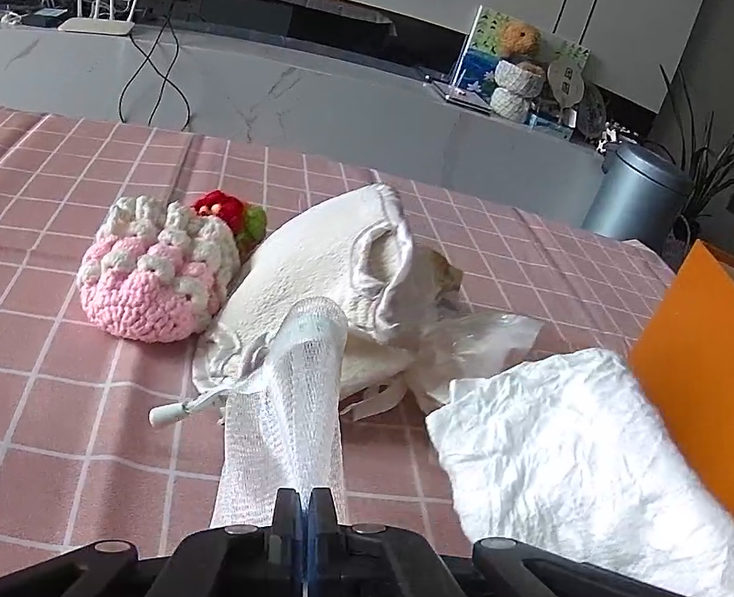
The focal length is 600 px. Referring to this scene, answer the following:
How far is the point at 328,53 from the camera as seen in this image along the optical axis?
63.73 inches

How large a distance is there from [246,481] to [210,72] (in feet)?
4.763

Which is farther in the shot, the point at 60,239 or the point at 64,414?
the point at 60,239

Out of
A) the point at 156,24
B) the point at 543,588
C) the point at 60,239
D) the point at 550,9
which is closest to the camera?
the point at 543,588

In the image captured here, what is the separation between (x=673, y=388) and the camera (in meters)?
0.367

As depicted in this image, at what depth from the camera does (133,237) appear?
1.009 ft

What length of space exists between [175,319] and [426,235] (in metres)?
0.278

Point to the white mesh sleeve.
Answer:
(288, 436)

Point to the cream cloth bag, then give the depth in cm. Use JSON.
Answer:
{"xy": [308, 276], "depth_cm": 28.1}

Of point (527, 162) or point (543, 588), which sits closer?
point (543, 588)

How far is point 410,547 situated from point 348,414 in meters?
0.194

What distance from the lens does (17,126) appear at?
48.7cm

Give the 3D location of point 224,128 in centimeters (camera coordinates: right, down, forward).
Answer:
(-36.5, -45.2, 149.2)

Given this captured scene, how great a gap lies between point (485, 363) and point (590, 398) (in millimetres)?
97

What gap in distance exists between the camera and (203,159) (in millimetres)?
519

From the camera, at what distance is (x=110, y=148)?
48.9cm

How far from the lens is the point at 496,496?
0.160 m

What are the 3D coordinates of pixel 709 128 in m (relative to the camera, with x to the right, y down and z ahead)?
(1.266, -0.650, 1.873)

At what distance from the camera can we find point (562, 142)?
161.8cm
